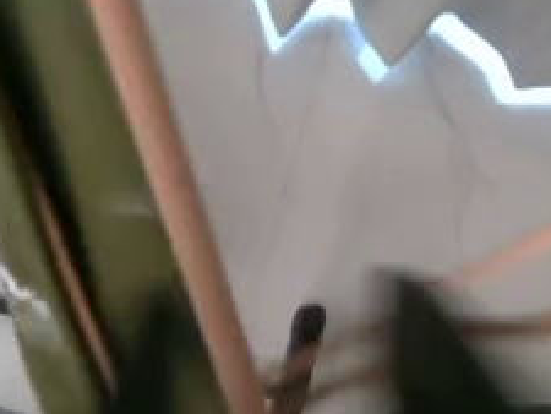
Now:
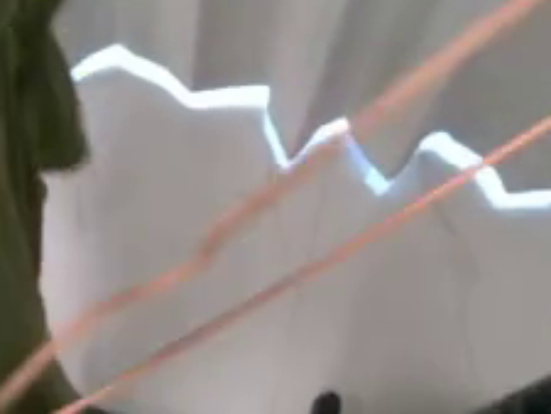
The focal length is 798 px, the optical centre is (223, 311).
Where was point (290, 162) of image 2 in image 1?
[281, 38]
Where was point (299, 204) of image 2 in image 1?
[289, 85]
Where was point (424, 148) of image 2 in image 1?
[432, 32]
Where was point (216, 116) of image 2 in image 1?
out of view
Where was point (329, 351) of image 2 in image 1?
[313, 255]
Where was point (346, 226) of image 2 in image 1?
[339, 117]
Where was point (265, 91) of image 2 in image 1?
out of view
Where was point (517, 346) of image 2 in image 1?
[512, 258]
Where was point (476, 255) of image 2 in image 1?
[476, 157]
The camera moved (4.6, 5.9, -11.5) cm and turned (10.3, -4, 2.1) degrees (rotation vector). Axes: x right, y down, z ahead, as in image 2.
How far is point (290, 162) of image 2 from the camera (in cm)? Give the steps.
In image 1: (281, 38)
Lens distortion: small
With the camera's turn undone = (281, 38) rotated by (-10.3, 4, -2.1) degrees = (327, 186)
Shift in x = 327 - 290 = 37 px
Pixels from centre = 327 - 223 = 104 px
Depth = (focal length * move right - pixels from centre * move ahead) / shift = (798 * 4.6 - 104 * (-11.5)) / 37 = (3670.8 - (-1196)) / 37 = 4866.8 / 37 = 131.5 cm
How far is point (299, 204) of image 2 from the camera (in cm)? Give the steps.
In image 1: (289, 85)
Lens distortion: small
With the camera's turn undone = (289, 85) rotated by (-10.3, 4, -2.1) degrees = (337, 230)
Shift in x = 337 - 299 = 38 px
Pixels from centre = 337 - 223 = 114 px
Depth = (focal length * move right - pixels from centre * move ahead) / shift = (798 * 4.6 - 114 * (-11.5)) / 38 = (3670.8 - (-1311)) / 38 = 4981.8 / 38 = 131.1 cm
